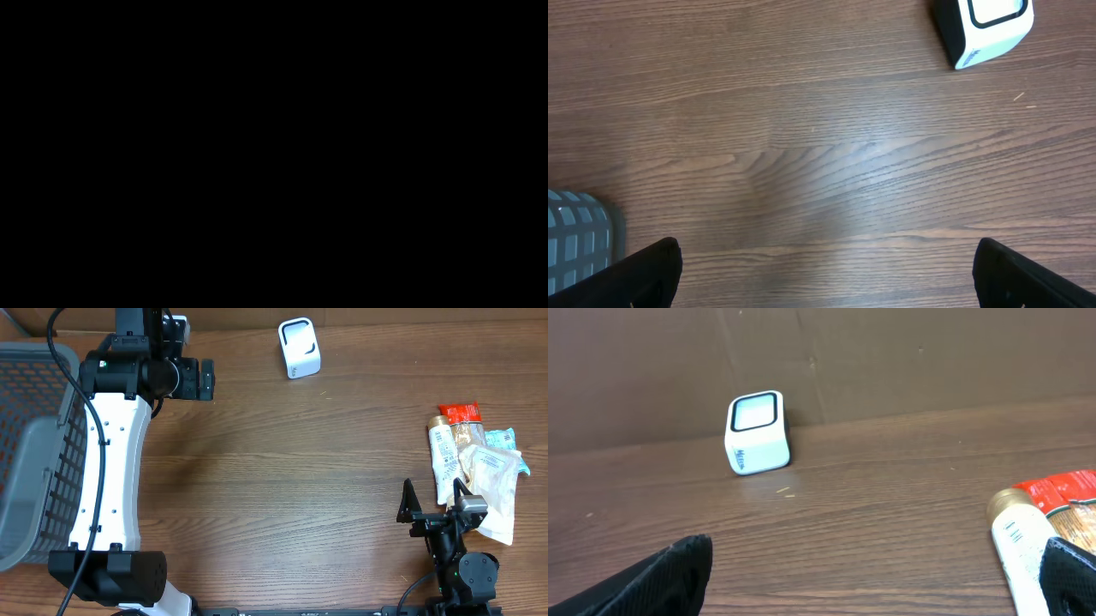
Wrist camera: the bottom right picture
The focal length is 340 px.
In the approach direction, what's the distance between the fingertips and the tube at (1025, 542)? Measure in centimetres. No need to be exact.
14 centimetres

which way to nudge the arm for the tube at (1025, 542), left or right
right

